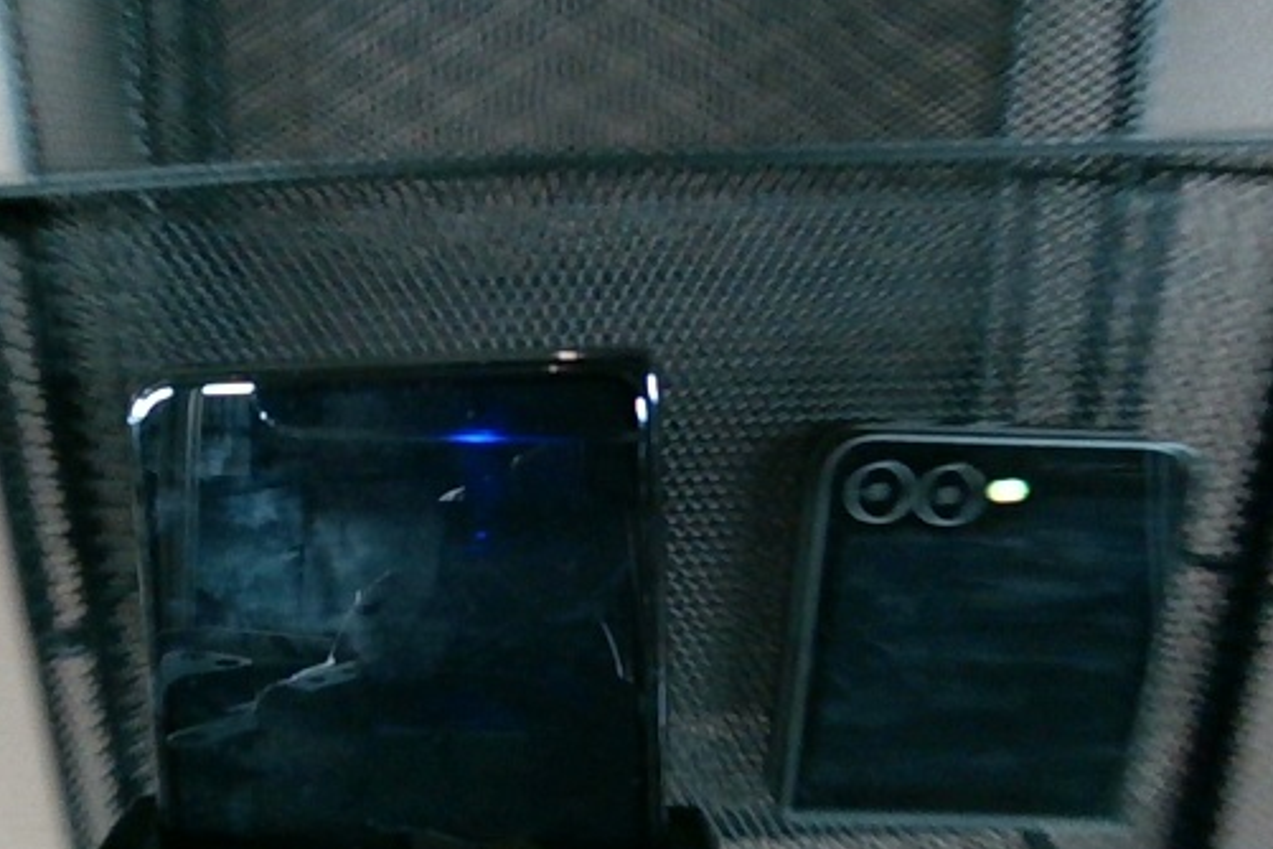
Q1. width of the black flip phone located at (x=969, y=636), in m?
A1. Roughly 0.072 m.

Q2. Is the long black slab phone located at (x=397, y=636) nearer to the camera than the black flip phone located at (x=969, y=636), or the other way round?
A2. The long black slab phone.

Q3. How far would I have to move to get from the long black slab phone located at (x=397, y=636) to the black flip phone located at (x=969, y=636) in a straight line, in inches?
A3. Roughly 4.6 in.

